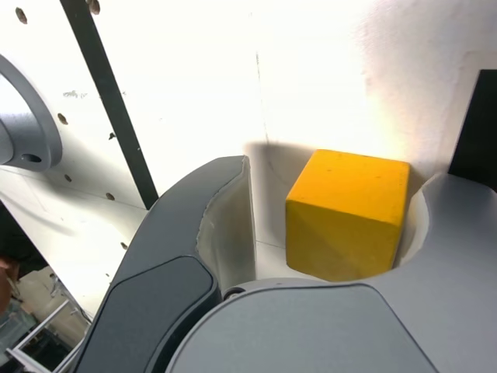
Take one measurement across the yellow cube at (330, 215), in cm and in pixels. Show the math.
True span ≈ 3.9 cm
Edges: (286, 208), (400, 226)
Span in the image = √((400 - 286)² + (226 - 208)²) = 115 px
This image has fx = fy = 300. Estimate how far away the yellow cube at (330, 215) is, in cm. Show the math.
Depth = focal length · true span / span in the image = 300 · 3.9 / 115 = 10.2 cm
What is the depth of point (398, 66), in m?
0.107
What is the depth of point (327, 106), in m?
0.127
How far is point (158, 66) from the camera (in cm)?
15.5
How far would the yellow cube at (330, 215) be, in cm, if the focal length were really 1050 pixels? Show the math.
Depth = focal length · true span / span in the image = 1050 · 3.9 / 115 = 35.6 cm
